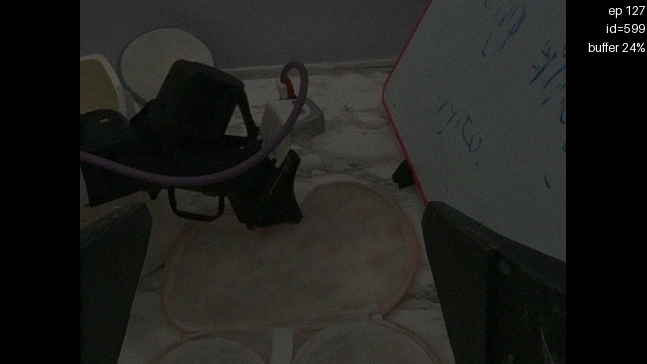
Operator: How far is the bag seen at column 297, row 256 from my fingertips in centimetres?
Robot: around 42.4cm
